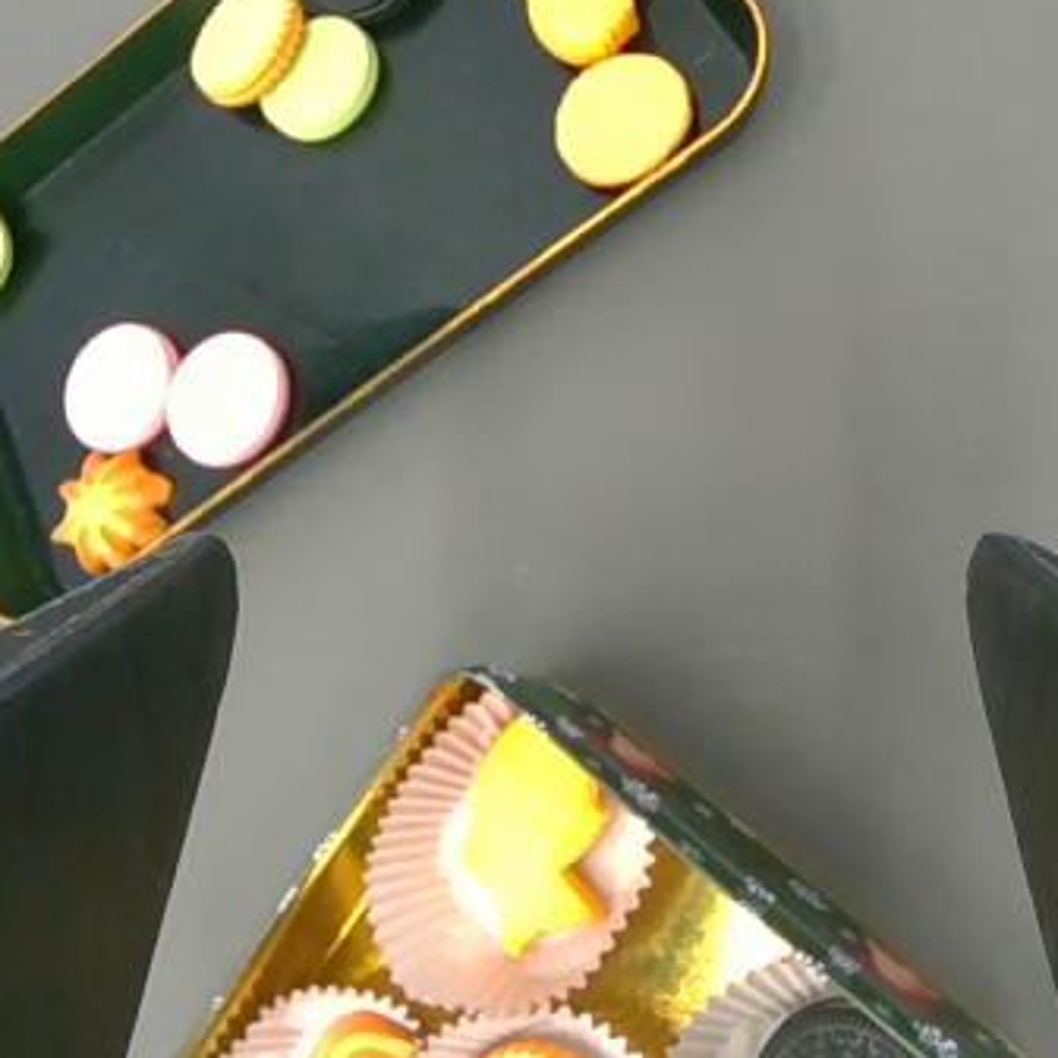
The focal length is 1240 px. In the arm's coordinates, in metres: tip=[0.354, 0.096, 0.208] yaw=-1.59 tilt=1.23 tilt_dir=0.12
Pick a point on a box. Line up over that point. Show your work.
Box: at (662, 952)
Where the gripper would land: (868, 697)
Offset right in the image ≈ -0.055 m
Offset up in the image ≈ -0.063 m
Image right, in the arm's axes = (cos(yaw), sin(yaw)) = (cos(-1.59), sin(-1.59)) = (-0.019, -1.000)
Image up, in the arm's axes = (-sin(yaw), cos(yaw)) = (1.000, -0.019)
Move = offset right × image right + offset up × image up = -0.055 × (-0.019, -1.000) + (-0.063) × (1.000, -0.019) = (-0.062, 0.056) m
Goal = tip + move = (0.354, 0.096) + (-0.062, 0.056) = (0.292, 0.152) m
Length of the move = √((-0.062)² + 0.056²) = 0.084 m
Lined up before moving (within 0.02 m)? 0.084 ≥ 0.02, so no
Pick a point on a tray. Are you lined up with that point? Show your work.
Tray: at (256, 228)
Where the gripper would land: (868, 697)
Offset right in the image ≈ -0.201 m
Offset up in the image ≈ 0.163 m
Image right, in the arm's axes = (cos(yaw), sin(yaw)) = (cos(-1.59), sin(-1.59)) = (-0.019, -1.000)
Image up, in the arm's axes = (-sin(yaw), cos(yaw)) = (1.000, -0.019)
Move = offset right × image right + offset up × image up = -0.201 × (-0.019, -1.000) + 0.163 × (1.000, -0.019) = (0.167, 0.198) m
Goal = tip + move = (0.354, 0.096) + (0.167, 0.198) = (0.521, 0.294) m
Length of the move = √(0.167² + 0.198²) = 0.259 m
Lined up (within 0.02 m)? 0.259 ≥ 0.02, so no
